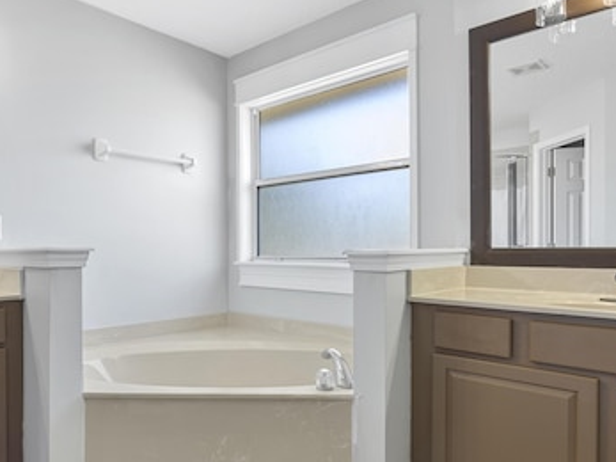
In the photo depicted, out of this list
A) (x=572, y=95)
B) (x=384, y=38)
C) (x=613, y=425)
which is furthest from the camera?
(x=384, y=38)

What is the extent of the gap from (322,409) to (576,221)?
1.18 m

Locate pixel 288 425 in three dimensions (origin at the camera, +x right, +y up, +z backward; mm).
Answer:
(-79, -693, -1785)

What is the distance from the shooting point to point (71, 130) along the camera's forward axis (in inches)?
96.3

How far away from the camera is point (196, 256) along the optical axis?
3.06 meters

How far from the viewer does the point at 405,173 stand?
2670 millimetres

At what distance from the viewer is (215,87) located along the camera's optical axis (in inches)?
126

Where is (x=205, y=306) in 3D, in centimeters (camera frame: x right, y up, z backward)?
(-66, -48, -310)

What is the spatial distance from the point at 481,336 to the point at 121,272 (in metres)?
1.85

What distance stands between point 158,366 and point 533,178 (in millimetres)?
1900

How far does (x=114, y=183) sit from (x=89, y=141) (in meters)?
0.26

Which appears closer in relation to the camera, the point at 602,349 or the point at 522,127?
the point at 602,349

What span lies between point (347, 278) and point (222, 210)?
1012mm

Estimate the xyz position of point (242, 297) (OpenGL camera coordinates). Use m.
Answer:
(-0.43, -0.42, -3.15)

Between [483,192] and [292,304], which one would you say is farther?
[292,304]

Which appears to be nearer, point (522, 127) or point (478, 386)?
point (478, 386)

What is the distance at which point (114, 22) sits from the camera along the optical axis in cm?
264

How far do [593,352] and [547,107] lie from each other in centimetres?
103

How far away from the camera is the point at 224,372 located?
8.54ft

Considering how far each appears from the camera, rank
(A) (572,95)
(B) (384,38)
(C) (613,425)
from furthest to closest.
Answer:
(B) (384,38), (A) (572,95), (C) (613,425)

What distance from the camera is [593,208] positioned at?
1999 mm

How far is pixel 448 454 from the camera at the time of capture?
179 centimetres

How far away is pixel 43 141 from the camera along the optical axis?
233cm
